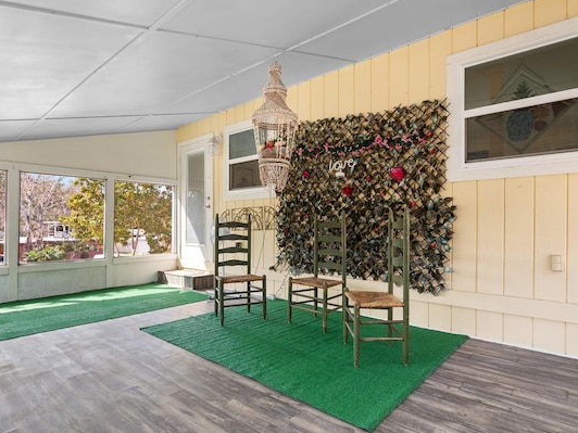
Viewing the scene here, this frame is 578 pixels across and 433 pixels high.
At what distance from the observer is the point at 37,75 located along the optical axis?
2.82 m

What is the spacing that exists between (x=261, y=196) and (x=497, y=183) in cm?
315

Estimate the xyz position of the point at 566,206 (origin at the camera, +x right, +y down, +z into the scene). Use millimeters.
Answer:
(2313, -81, 2987)

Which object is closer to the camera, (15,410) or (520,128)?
(15,410)

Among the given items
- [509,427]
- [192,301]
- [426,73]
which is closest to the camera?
[509,427]

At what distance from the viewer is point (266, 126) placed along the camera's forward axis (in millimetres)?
3540

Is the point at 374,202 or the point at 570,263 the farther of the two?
the point at 374,202

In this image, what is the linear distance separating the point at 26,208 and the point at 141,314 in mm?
2608

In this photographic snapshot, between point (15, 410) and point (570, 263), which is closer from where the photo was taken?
point (15, 410)

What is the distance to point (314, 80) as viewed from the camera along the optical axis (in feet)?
15.7

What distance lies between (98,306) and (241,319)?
2133 mm

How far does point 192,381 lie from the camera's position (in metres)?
2.52

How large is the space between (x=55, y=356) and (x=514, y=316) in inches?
160

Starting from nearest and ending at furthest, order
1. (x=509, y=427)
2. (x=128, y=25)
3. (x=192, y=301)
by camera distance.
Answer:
(x=509, y=427) < (x=128, y=25) < (x=192, y=301)

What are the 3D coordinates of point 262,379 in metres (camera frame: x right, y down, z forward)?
(-0.19, 1.17, 2.52)

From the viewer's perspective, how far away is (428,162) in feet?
11.9

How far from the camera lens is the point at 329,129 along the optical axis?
4530mm

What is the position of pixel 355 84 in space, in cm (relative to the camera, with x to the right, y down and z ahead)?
(81, -161, 432)

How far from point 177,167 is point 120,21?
471 centimetres

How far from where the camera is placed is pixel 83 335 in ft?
11.6

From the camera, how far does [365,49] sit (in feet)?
12.8

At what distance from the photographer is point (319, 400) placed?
220 centimetres

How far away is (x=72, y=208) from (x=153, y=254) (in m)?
1.62
